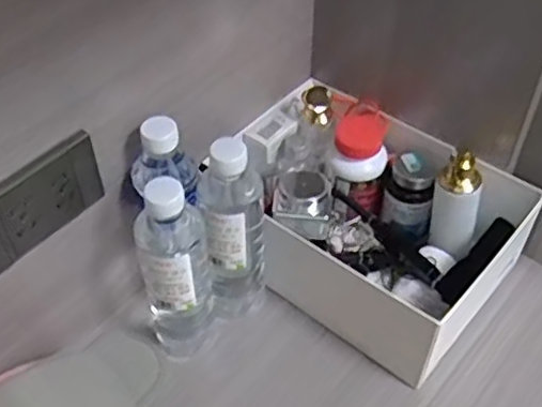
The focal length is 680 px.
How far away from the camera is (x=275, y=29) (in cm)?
74.7

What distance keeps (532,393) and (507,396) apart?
0.028 meters

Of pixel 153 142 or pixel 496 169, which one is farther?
pixel 496 169

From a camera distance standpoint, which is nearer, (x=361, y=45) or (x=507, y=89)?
(x=507, y=89)

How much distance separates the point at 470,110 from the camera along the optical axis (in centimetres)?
69.9

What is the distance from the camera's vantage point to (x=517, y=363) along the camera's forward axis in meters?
0.638

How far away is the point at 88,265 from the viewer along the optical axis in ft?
2.255

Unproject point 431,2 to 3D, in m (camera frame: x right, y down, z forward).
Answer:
(0.150, -0.188, 0.646)

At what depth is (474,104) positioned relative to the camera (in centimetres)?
69.1

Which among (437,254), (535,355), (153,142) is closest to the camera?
(153,142)

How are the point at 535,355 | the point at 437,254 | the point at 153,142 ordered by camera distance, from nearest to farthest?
1. the point at 153,142
2. the point at 535,355
3. the point at 437,254

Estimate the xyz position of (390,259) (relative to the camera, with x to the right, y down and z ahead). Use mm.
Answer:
(125, 59, 717)

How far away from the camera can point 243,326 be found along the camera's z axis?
71.8 cm

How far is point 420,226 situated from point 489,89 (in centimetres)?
16.5

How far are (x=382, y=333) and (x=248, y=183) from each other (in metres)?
0.191

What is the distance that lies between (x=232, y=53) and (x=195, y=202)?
0.204 m

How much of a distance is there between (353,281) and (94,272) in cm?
26.4

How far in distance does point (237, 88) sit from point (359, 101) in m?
0.140

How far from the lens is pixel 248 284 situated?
0.697m

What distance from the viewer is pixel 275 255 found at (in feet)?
2.222

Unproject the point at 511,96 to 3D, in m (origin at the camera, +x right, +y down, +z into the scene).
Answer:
(0.227, -0.101, 0.655)

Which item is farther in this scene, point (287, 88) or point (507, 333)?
point (287, 88)

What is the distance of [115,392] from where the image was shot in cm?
60.2
